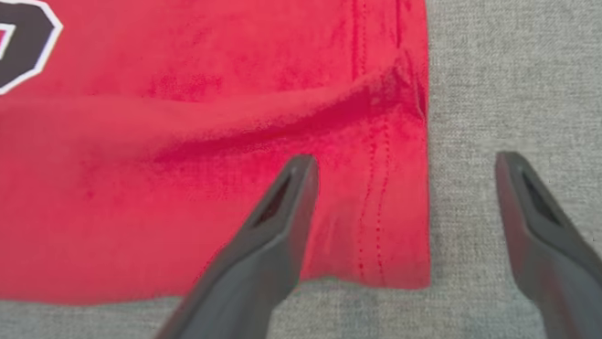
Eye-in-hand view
What is the depth value of the hem near (397, 213)?
1: 13.9cm
2: 28.3cm
1
Estimate how far from the lens pixel (477, 124) is.
1: 14.3cm
2: 22.1cm
1
In this picture, how far from the camera is pixel (442, 199)?
1: 14.2cm
2: 4.7cm
3: 2.7cm
4: 8.1cm
1
I'd like the distance from the camera to pixel (431, 333).
1: 7.1cm
2: 13.7cm
2
Estimate the camera's range to pixel (44, 310).
1: 17.9cm
2: 12.2cm
3: 5.7cm
4: 8.4cm
1
Along the viewing direction, how far away is pixel (170, 174)?
1: 33.5cm
2: 46.9cm
3: 23.9cm
4: 17.1cm
4
